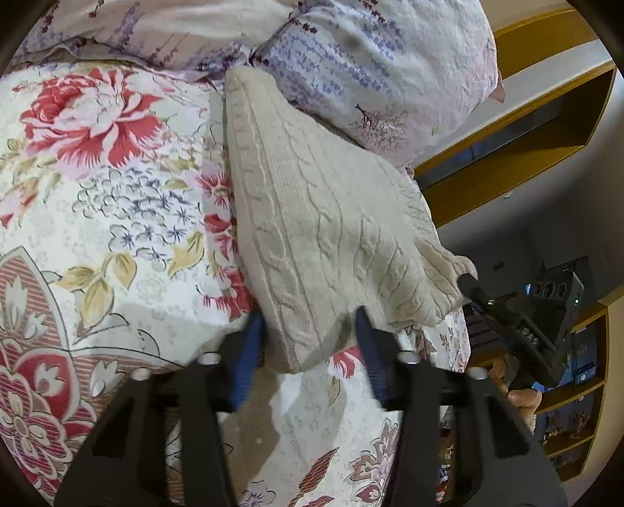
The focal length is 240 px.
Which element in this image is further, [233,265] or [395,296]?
[395,296]

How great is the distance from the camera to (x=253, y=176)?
127mm

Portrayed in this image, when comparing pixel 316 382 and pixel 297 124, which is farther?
pixel 297 124

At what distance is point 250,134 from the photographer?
0.136 metres

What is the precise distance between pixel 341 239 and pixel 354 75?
24.5 centimetres

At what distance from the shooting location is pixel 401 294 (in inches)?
6.57

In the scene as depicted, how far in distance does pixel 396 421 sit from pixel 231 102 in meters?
0.312

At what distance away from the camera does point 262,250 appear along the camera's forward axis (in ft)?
0.381

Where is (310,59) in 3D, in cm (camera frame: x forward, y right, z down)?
(20.9, 0.0, -22.5)

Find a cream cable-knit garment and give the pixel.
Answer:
(320, 218)

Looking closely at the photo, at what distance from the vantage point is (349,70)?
0.753 feet

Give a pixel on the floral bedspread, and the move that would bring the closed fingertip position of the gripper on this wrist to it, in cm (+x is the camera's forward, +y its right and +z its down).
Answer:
(117, 203), offset (-4.1, -9.7, -6.0)

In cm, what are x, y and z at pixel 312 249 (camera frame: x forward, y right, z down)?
(12.1, 0.1, -0.2)

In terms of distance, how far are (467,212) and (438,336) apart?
56.90 inches

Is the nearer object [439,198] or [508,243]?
[439,198]

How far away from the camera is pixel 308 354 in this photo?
0.107 meters

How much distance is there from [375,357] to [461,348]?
1.571 feet

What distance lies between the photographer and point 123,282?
0.081m

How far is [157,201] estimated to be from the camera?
4.30 inches
